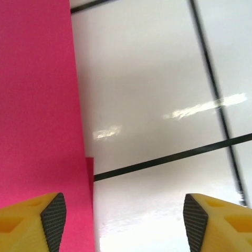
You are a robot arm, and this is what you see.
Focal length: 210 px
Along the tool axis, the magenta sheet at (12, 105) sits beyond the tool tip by 5.0 cm.
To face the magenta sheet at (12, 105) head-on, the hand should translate 6.8 cm left and 2.8 cm up.
